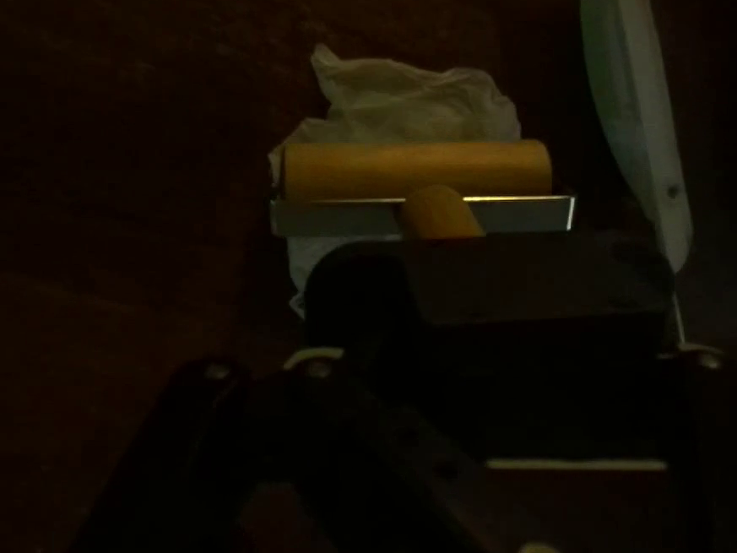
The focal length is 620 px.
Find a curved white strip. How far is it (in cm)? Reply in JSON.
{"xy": [631, 105], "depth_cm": 27.9}
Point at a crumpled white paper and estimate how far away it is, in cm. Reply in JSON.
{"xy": [419, 105], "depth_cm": 27.6}
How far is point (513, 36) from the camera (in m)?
0.29
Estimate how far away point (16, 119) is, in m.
0.27
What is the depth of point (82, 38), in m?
0.26
